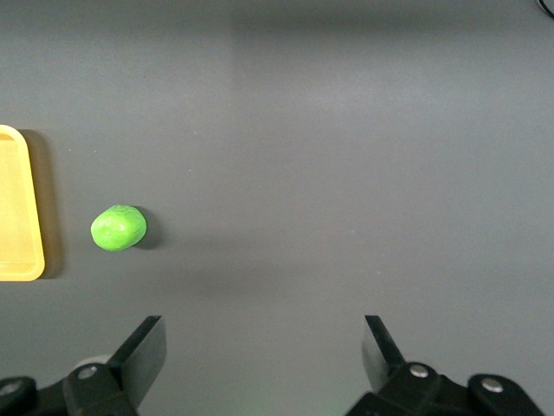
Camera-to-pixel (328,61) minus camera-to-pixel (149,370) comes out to 15.3 inches.
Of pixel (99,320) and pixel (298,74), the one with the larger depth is pixel (99,320).
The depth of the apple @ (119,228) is 20.5 inches.
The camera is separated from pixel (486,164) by 21.4 inches.
